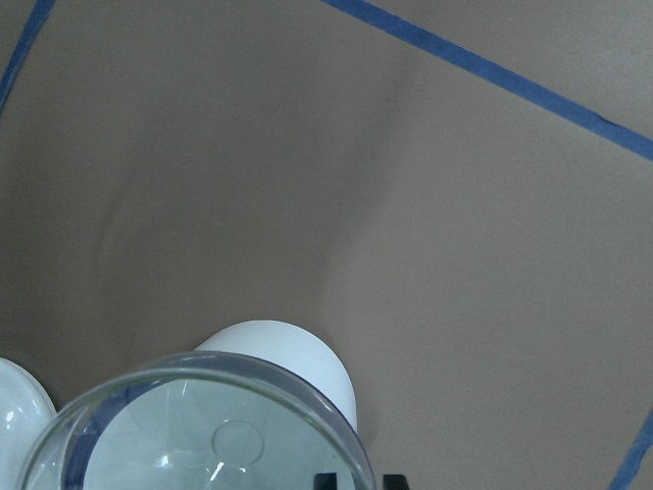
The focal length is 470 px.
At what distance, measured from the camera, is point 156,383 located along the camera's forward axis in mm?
181

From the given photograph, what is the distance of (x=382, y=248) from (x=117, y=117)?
6.37 inches

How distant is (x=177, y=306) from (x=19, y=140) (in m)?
0.128

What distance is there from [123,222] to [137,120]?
5.6 cm

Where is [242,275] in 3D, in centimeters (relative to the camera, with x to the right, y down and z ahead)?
(-4.6, 1.5, 26.1)

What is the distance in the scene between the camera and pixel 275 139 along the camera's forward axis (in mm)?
256

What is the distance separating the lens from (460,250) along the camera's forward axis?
0.253 meters

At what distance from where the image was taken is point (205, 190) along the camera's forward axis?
26.0 centimetres

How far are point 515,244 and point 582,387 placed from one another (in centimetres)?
8.5

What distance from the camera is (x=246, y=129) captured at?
0.257 meters

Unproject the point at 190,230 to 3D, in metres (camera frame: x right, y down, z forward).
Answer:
(-0.075, -0.009, 0.261)

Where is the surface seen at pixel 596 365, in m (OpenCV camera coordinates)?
(0.144, 0.063, 0.252)

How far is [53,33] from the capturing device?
0.855 feet

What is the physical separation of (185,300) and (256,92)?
0.120 metres

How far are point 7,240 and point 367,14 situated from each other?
23.5 cm

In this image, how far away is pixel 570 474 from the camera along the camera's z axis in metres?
0.255

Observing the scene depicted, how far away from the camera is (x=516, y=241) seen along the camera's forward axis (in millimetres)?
252

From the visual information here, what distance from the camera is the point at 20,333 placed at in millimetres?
269
